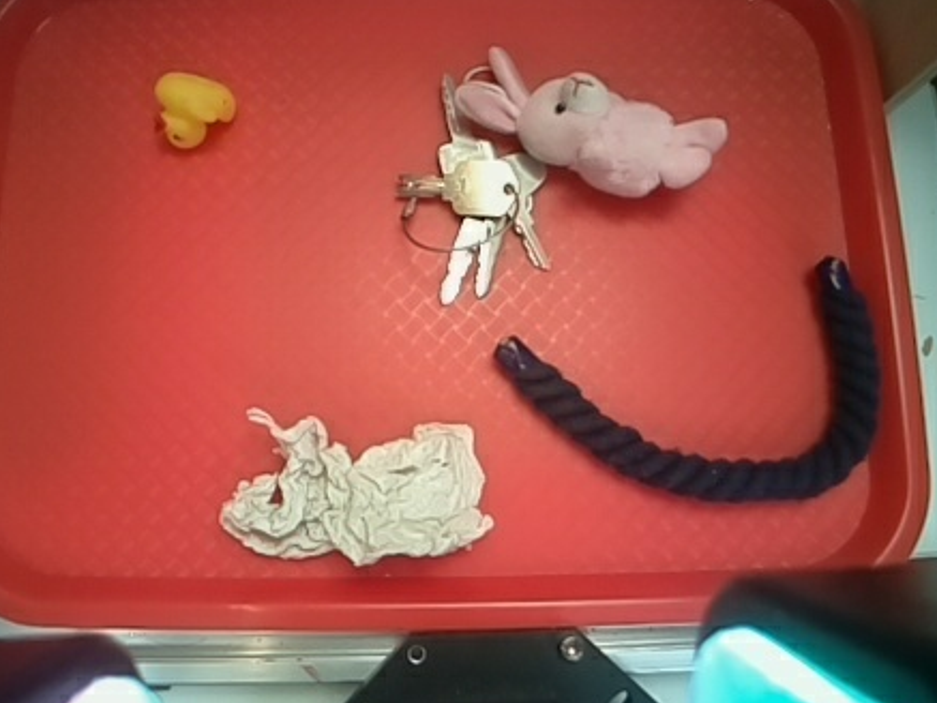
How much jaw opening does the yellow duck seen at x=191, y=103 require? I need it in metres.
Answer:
0.03 metres or so.
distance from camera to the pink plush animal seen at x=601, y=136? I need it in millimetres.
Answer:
I'd say 272 millimetres.
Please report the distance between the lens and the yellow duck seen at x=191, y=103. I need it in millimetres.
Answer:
Looks like 292 millimetres.
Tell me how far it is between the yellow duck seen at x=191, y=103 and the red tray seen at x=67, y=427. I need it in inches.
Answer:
About 6 inches, straight-line.
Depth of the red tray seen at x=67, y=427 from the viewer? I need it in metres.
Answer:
Estimated at 0.29 metres.
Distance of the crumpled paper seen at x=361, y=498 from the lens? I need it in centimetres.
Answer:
Its depth is about 26 centimetres.
